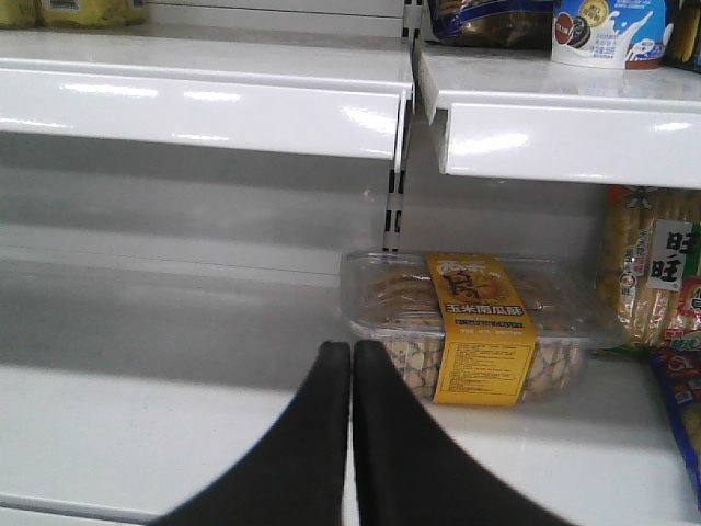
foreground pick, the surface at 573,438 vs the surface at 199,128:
surface at 199,128
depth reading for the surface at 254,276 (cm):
69
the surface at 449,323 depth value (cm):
44
